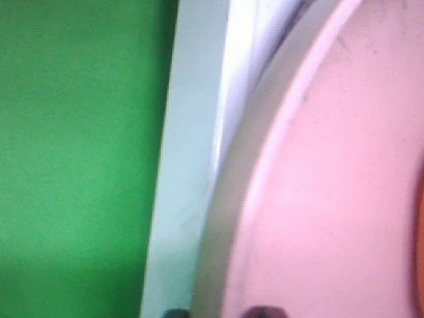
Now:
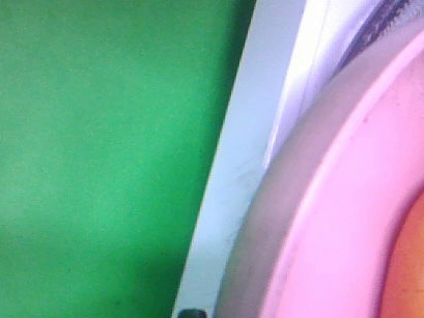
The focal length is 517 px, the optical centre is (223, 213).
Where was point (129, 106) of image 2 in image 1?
[50, 158]
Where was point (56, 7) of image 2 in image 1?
out of view
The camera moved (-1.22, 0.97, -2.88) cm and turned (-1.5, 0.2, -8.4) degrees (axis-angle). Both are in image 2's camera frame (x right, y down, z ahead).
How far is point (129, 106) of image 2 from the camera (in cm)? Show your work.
In image 1: (50, 158)
Lens distortion: small
With the camera's turn undone = (50, 158) rotated by (1.5, -0.2, 8.4) degrees = (58, 119)
Parallax in x = 58 - 129 = -71 px
Pixels from centre = 58 - 223 = -165 px
Depth = (focal length · move right - pixels from centre · move ahead) / parallax = (517 · (-1.22) - (-165) · (-2.88)) / (-71) = (-630.74 - 475.2) / (-71) = -1105.94 / (-71) = 15.6 cm
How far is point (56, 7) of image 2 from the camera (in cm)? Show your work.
In image 1: out of view, so can't triangulate
Estimated depth ≈ 14.3 cm
